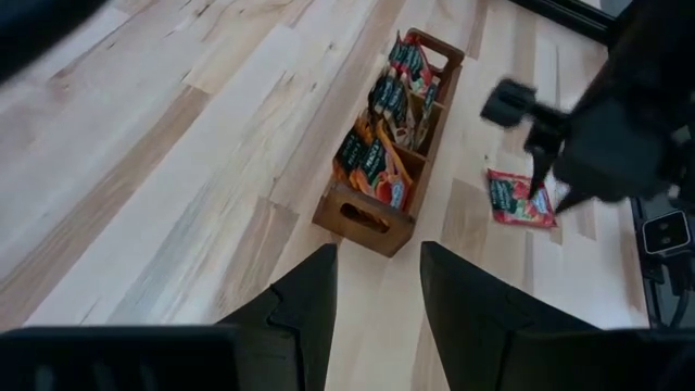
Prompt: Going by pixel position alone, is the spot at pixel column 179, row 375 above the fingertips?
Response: no

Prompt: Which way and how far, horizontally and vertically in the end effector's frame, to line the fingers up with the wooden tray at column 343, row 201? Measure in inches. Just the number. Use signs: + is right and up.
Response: (-0.6, -1.5)

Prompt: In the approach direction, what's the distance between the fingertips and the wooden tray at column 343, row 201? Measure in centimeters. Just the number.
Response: 15.7

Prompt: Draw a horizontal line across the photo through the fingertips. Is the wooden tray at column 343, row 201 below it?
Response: no

